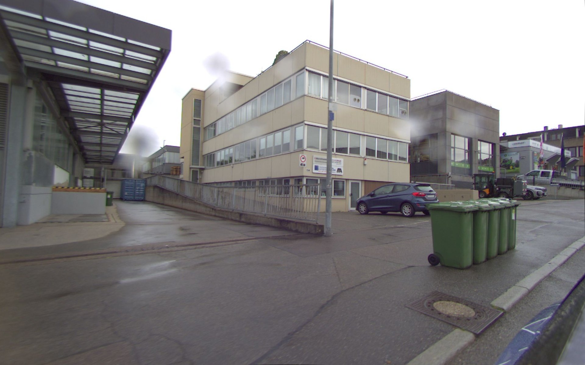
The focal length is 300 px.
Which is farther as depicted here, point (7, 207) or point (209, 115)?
point (209, 115)

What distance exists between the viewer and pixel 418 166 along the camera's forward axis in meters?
28.8

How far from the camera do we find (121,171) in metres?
46.7

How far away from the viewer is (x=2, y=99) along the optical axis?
8.89 metres

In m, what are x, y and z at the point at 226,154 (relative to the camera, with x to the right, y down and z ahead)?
(-6.60, -2.56, 32.38)

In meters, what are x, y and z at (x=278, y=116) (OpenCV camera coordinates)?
(-0.68, -4.16, 20.94)

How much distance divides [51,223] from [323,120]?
47.0 ft

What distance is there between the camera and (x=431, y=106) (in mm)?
27845

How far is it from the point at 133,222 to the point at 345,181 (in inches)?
524

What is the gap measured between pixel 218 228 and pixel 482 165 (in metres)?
29.4

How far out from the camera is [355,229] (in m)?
9.07

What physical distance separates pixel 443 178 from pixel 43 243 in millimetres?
27437

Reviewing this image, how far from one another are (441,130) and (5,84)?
1114 inches

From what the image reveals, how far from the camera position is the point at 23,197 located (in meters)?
9.00

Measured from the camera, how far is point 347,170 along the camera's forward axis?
65.4 feet

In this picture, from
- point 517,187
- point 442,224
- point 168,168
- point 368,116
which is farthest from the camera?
point 168,168

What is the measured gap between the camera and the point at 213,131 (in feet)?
110

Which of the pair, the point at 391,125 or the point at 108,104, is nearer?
the point at 108,104

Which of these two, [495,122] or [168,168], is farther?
[168,168]

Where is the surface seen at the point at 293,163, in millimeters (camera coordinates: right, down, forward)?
(339, -952, 19022)

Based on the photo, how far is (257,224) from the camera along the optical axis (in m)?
11.0

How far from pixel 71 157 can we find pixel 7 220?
1670 centimetres

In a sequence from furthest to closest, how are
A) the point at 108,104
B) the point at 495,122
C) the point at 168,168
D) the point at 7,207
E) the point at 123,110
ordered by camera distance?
1. the point at 168,168
2. the point at 495,122
3. the point at 123,110
4. the point at 108,104
5. the point at 7,207
